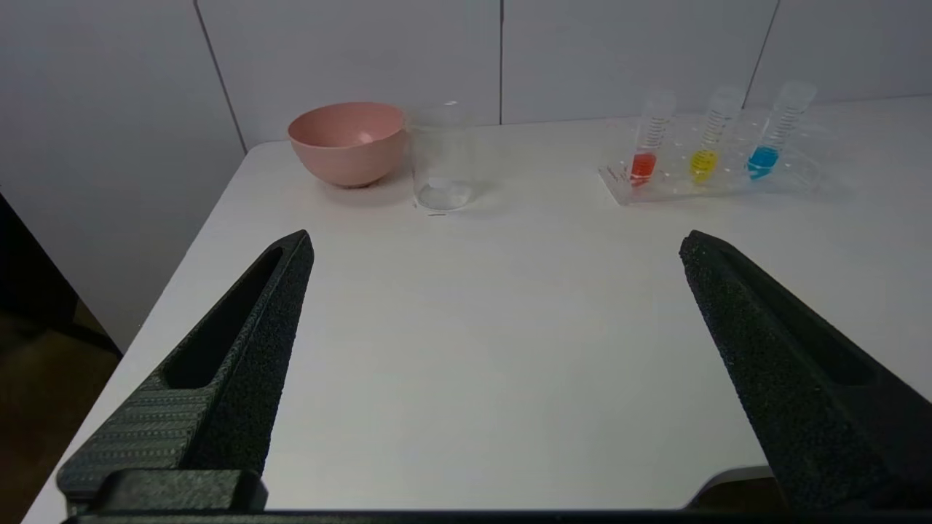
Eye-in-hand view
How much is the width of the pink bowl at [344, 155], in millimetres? That'd be about 130 mm.
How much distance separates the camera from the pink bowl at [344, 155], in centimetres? 53.1 cm.
